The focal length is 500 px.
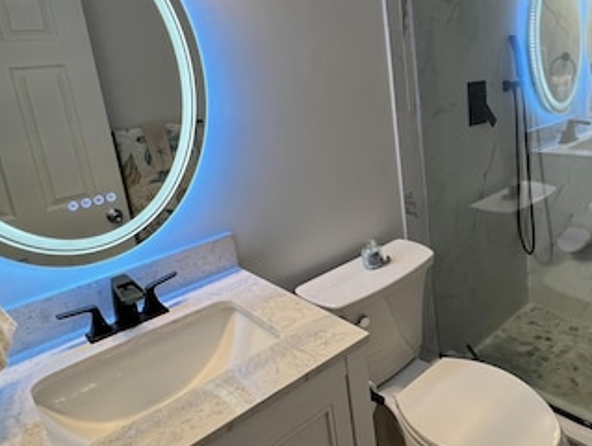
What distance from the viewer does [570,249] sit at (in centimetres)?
214

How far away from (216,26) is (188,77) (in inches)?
6.5

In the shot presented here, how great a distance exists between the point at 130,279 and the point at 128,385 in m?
0.24

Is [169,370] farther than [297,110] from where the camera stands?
No

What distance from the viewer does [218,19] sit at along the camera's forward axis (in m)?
1.39

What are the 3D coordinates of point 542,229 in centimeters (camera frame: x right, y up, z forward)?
(120, -4, 223)

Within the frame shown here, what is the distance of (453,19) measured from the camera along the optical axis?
1.90 meters

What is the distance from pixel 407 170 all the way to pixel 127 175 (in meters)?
1.02

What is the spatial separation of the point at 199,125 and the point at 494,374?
1157 millimetres

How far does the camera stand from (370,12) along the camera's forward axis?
1673mm

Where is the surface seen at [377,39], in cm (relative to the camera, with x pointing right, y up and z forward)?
(30, 66, 172)

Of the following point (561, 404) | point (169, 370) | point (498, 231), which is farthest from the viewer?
point (498, 231)

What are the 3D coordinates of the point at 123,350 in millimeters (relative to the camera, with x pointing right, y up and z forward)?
(-366, -276, 1263)

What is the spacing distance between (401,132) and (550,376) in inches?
48.1

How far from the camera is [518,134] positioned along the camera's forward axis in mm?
2154

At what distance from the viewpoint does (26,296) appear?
51.1 inches

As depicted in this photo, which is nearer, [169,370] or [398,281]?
[169,370]

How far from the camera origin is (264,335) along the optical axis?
1241 millimetres

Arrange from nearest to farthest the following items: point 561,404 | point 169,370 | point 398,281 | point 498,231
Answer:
point 169,370 → point 398,281 → point 561,404 → point 498,231

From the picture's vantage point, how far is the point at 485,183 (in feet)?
7.06

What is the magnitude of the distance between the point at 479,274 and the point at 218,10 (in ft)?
5.31

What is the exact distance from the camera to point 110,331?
1.30 meters

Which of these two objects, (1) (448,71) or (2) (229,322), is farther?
(1) (448,71)
